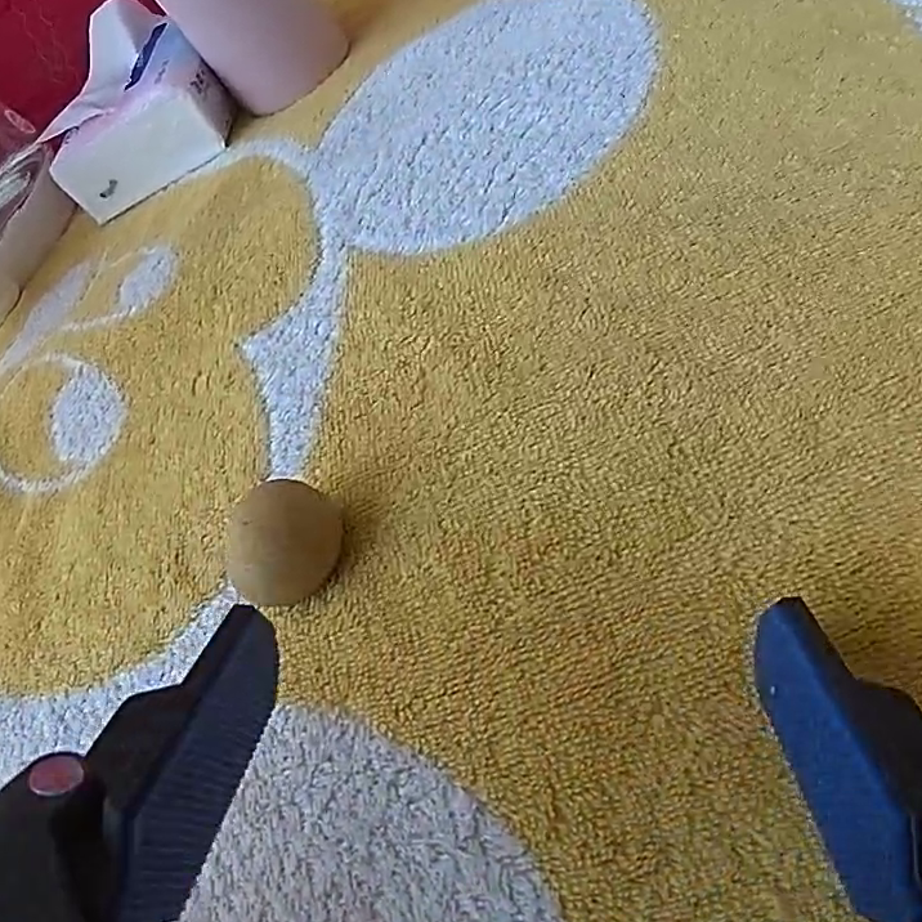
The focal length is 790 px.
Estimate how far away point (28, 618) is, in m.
0.211
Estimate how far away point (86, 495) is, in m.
0.232
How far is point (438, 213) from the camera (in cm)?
23.3
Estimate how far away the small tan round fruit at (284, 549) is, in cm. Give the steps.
True size ≈ 2.7 cm
Endpoints: (284, 478), (284, 604)
Apparent size = 604 − 478 = 126 px
Distance = focal length × true size / apparent size = 790 × 2.7 / 126 = 16.9 cm
